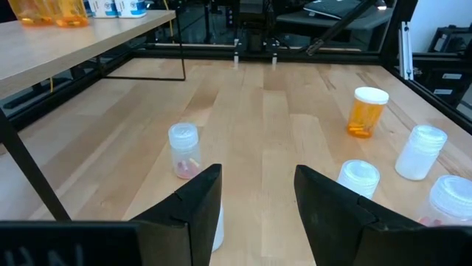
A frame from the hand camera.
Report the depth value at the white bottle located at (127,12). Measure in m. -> 0.386
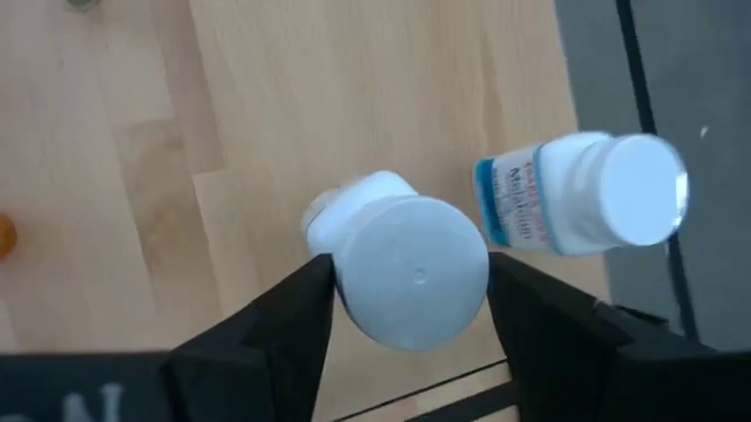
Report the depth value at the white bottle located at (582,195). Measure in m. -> 0.132
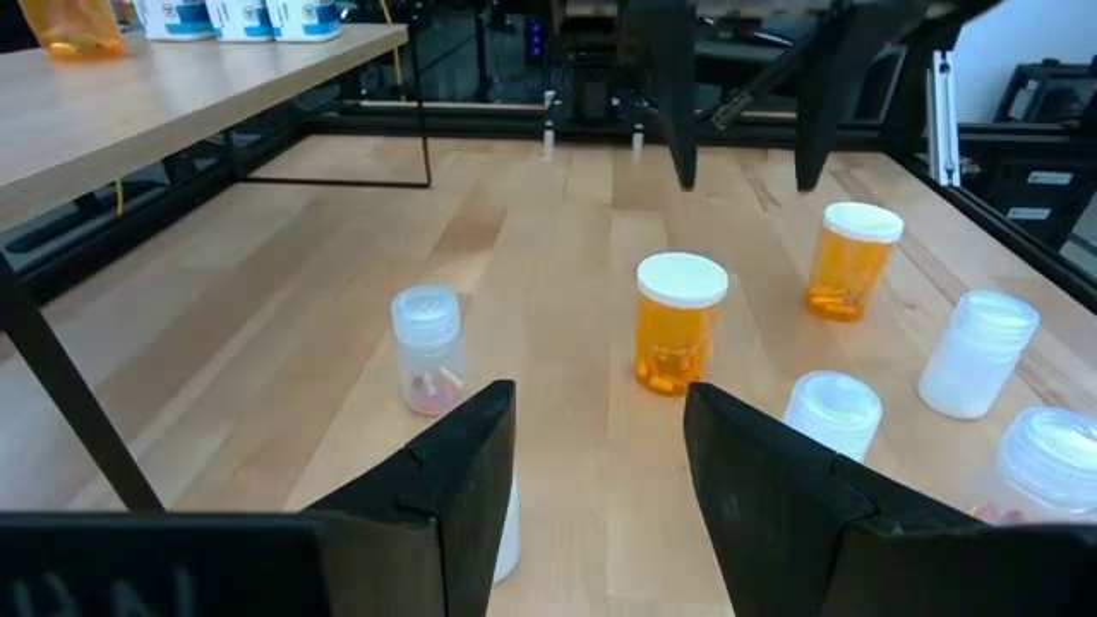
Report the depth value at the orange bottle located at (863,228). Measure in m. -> 0.333
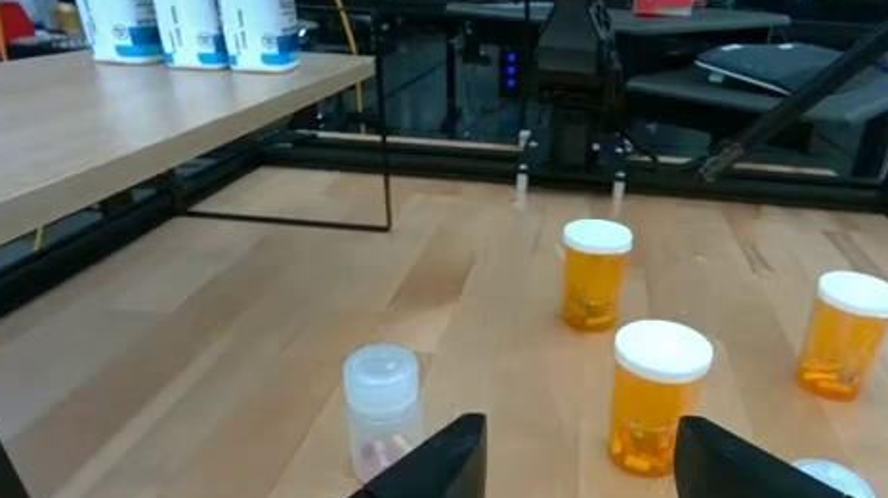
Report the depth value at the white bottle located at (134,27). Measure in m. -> 0.402
